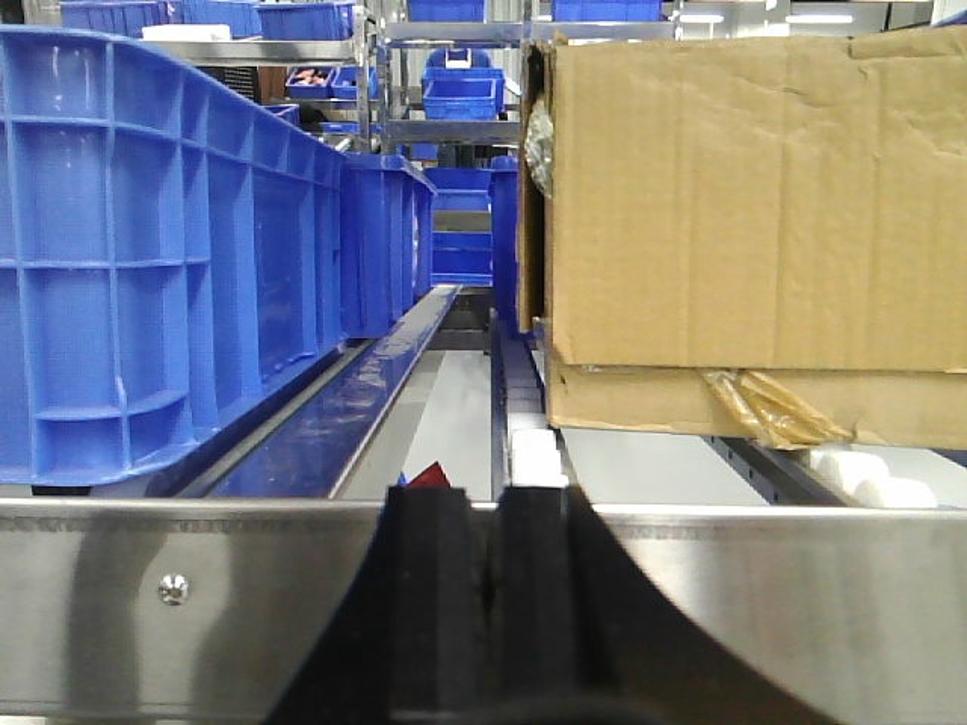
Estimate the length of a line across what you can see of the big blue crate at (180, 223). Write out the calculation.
Physical span ≈ 15.7 cm
Edges: (180, 62), (180, 459)
Span in the image = 459 - 62 = 397 px
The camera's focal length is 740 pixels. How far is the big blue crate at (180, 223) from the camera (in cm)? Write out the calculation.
Distance from the camera = focal length * physical span / span in the image = 740 * 15.7 / 397 = 29.3 cm
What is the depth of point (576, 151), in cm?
36.4
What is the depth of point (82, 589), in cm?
23.8
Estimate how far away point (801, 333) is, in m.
0.363
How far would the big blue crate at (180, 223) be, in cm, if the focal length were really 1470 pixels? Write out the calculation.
Distance from the camera = focal length * physical span / span in the image = 1470 * 15.7 / 397 = 58.1 cm
